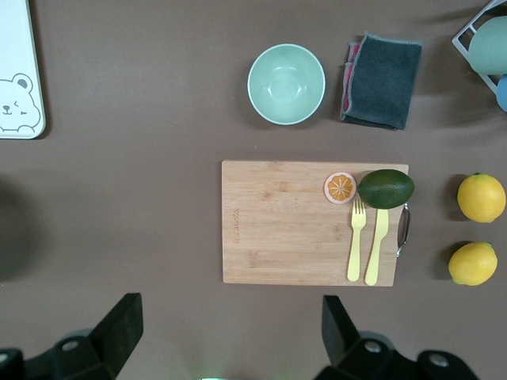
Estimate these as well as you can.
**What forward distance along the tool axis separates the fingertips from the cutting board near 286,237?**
Approximately 40.0cm.

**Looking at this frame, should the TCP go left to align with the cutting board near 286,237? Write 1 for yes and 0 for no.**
0

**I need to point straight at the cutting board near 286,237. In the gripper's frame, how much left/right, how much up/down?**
It's 7.2cm right and 7.2cm down.

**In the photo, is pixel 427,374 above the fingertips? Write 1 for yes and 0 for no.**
0.

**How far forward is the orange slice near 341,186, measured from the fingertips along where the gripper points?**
It's 38.1cm.

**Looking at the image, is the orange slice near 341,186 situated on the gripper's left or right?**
Going by the photo, right.

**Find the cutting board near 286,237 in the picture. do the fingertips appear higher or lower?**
The fingertips are lower in the picture.

